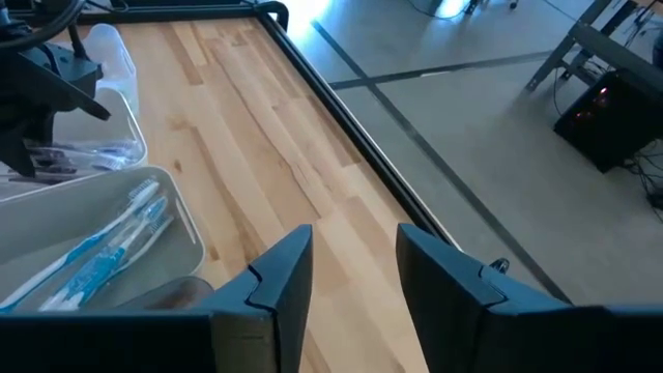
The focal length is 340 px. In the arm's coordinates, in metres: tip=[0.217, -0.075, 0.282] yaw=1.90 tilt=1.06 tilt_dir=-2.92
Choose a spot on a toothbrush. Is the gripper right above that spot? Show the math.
Toothbrush: pixel (143, 192)
Going straight down, the gripper lands: below the picture
Gap right in the picture ≈ -0.167 m
Gap up in the picture ≈ 0.160 m
Picture right, in the arm's axes = (cos(yaw), sin(yaw)) = (cos(1.90), sin(1.90)) = (-0.323, 0.946)
Picture up, in the arm's axes = (-sin(yaw), cos(yaw)) = (-0.946, -0.323)
Move = gap right * picture right + gap up * picture up = -0.167 * (-0.323, 0.946) + 0.160 * (-0.946, -0.323) = (-0.097, -0.210) m
Goal = tip + move = (0.217, -0.075) + (-0.097, -0.210) = (0.120, -0.285) m
Length of the move = sqrt((-0.097)^2 + (-0.210)^2) = 0.231 m
Lined up (within 0.02 m)? 0.231 >= 0.02, so no
